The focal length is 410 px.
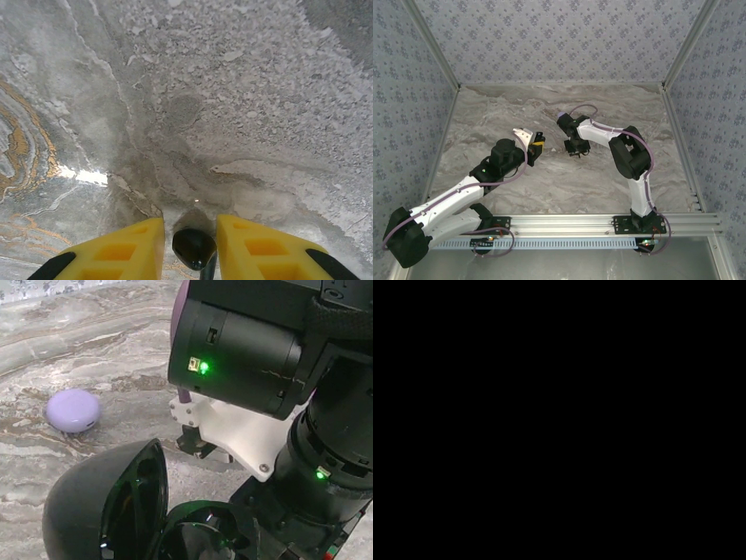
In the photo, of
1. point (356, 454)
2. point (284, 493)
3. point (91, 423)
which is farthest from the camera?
point (91, 423)

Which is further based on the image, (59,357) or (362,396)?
(59,357)

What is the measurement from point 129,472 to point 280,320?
0.115 m

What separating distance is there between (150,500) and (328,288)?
116 millimetres

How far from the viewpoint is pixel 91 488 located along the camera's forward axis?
0.068 meters

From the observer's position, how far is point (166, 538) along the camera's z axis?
0.074m

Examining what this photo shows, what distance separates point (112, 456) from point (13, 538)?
0.262m

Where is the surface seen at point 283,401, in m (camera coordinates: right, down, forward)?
(0.042, -0.008, 0.181)

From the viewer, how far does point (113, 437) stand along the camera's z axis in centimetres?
39.1

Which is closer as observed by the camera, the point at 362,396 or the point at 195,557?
the point at 195,557

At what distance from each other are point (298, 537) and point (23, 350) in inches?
14.71

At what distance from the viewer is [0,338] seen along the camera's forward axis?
0.481 m

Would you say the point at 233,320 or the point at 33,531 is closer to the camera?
the point at 233,320

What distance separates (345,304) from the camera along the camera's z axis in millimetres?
153

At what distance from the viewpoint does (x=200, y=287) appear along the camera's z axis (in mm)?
169

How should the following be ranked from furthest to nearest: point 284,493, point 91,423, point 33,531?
point 91,423, point 33,531, point 284,493

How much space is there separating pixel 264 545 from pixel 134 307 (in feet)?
1.369

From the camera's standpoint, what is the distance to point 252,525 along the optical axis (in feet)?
0.290

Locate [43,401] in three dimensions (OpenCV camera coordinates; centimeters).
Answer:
(-14.2, -1.8, 41.4)

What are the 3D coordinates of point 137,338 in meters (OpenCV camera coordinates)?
(-0.060, -0.100, 0.517)

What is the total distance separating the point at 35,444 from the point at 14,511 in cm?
7.2

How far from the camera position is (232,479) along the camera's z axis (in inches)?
14.74

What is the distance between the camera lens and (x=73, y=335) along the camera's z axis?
0.504 meters
